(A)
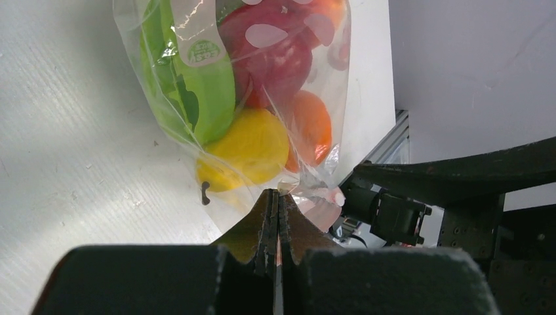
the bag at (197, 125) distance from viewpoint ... 199 millimetres
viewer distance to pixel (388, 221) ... 468 millimetres
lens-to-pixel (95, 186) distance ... 241 millimetres
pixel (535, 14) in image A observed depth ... 455 millimetres
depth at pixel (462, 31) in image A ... 529 millimetres
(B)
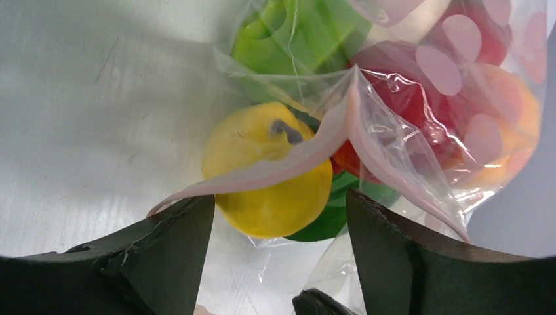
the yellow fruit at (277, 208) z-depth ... 132 millimetres
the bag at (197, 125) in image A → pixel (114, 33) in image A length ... 114 millimetres
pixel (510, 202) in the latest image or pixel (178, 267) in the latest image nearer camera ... pixel (178, 267) in the latest image
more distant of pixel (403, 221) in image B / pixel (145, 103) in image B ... pixel (145, 103) in image B
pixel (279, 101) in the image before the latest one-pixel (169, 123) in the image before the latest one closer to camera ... pixel (169, 123) in the image before the latest one
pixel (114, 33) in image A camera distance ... 228 millimetres
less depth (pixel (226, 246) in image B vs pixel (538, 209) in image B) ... pixel (226, 246) in image B
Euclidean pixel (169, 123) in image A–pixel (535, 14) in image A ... 600 millimetres
